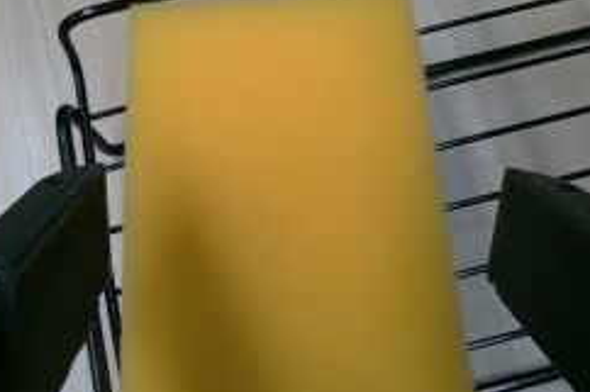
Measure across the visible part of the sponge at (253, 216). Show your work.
Actual size ≈ 6.7 cm
Opposite edges: (125, 216), (444, 216)
Size in pixels = 444 − 125 = 319 px
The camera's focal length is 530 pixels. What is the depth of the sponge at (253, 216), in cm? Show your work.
Depth = focal length × actual size / size in pixels = 530 × 6.7 / 319 = 11.1 cm
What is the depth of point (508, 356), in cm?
16.2
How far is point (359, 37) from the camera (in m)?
0.12
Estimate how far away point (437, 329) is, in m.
0.10
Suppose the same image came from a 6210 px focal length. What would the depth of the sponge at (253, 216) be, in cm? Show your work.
Depth = focal length × actual size / size in pixels = 6210 × 6.7 / 319 = 130.4 cm
